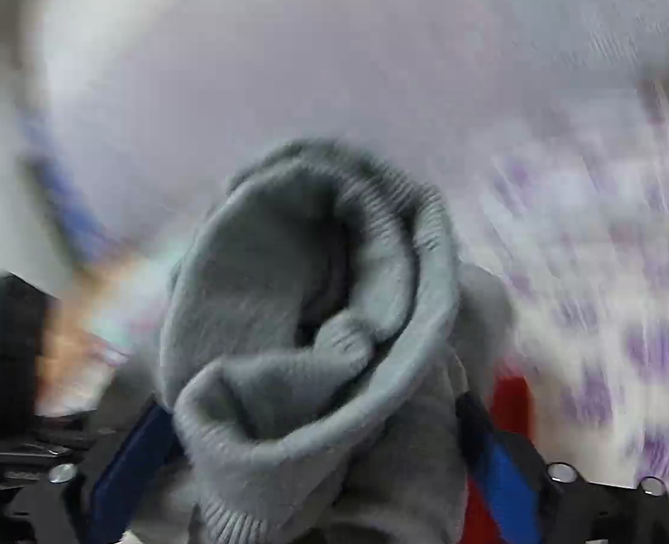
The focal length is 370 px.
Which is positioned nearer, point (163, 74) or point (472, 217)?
point (472, 217)

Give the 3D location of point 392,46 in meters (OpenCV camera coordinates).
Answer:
(0.079, -0.296, 0.415)

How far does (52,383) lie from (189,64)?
2.099 ft

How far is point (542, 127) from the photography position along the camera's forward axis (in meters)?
0.346

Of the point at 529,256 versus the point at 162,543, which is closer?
the point at 162,543

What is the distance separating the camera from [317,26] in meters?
0.432

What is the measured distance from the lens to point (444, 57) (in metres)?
0.393

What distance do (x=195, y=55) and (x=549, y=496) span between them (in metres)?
0.679

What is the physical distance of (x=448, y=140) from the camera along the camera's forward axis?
0.462 metres

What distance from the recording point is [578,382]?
20.3cm

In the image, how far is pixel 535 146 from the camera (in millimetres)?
351

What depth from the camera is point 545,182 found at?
33.5 centimetres

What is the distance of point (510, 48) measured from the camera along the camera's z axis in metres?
0.338

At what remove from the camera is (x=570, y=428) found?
183mm

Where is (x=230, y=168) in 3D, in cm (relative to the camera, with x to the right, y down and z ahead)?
(-19.0, -19.4, 64.7)

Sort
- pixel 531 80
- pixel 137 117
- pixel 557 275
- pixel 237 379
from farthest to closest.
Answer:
pixel 137 117 → pixel 531 80 → pixel 557 275 → pixel 237 379

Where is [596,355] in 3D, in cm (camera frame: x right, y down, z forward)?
(18.9, 5.6, 21.1)

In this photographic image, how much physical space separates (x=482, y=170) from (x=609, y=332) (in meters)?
0.250

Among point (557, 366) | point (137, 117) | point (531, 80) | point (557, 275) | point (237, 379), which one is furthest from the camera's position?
point (137, 117)

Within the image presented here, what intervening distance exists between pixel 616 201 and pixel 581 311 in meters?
0.126

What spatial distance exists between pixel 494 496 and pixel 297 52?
55.3 cm

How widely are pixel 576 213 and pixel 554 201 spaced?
0.029 meters
